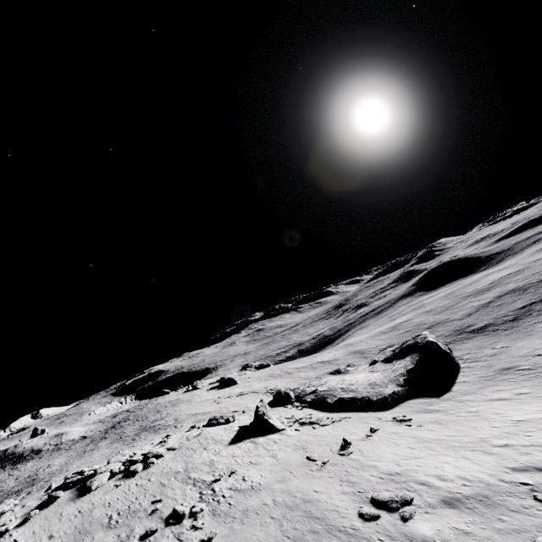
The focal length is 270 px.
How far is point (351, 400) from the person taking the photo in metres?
34.4

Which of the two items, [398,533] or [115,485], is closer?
[398,533]

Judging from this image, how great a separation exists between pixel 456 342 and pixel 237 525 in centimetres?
5154

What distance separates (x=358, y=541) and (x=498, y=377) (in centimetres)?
3008

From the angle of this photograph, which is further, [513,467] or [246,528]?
[513,467]

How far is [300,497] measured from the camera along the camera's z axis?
15953 millimetres

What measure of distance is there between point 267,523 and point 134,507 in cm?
915

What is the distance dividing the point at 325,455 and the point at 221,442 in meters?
10.2

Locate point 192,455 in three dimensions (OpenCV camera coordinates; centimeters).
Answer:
(-679, 1597, 2350)

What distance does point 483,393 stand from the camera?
92.3ft

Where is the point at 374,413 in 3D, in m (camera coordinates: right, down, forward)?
(11.61, 15.97, 30.33)

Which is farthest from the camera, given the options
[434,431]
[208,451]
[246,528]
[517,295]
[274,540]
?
[517,295]

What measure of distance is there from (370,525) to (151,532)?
1174 centimetres

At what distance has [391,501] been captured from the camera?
1401 centimetres

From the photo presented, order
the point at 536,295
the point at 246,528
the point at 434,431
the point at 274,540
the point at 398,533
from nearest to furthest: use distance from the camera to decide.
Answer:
1. the point at 398,533
2. the point at 274,540
3. the point at 246,528
4. the point at 434,431
5. the point at 536,295

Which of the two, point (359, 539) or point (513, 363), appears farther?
point (513, 363)

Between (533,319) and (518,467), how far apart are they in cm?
4118

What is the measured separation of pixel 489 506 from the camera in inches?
504

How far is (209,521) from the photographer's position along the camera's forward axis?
1524cm

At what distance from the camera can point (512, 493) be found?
1334 cm

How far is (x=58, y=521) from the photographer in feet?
54.7

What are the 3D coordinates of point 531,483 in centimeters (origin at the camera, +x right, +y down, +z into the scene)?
(1324, 1083, 1377)

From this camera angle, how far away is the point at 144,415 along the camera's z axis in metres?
60.6
